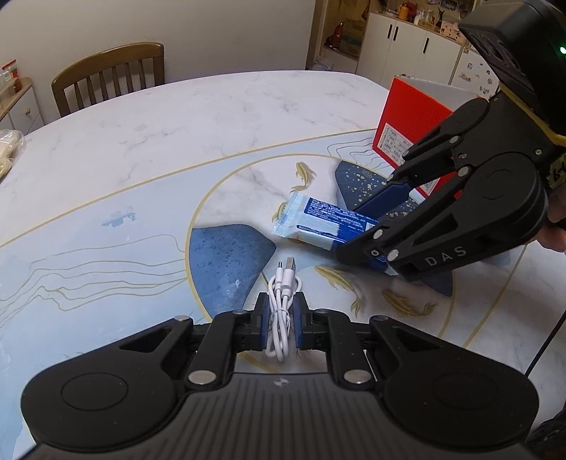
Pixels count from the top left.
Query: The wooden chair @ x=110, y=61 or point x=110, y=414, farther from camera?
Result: wooden chair @ x=110, y=61
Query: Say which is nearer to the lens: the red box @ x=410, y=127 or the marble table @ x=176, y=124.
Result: red box
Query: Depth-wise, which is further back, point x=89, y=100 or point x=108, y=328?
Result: point x=89, y=100
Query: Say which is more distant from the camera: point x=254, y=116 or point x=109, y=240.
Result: point x=254, y=116
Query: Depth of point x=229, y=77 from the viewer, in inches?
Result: 18
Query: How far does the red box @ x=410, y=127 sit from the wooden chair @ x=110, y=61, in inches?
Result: 39
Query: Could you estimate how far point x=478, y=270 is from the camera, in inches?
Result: 9
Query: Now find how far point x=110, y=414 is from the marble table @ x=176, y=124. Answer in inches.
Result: 14
